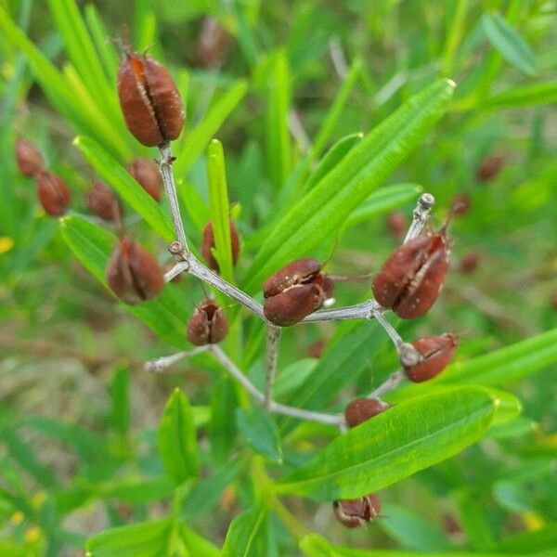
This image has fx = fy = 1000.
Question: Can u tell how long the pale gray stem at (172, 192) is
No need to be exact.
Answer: 1 cm.

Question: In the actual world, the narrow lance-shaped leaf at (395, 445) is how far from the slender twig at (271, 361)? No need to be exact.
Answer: 2 cm.

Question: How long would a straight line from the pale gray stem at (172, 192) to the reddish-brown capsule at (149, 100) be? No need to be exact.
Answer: 1 cm.

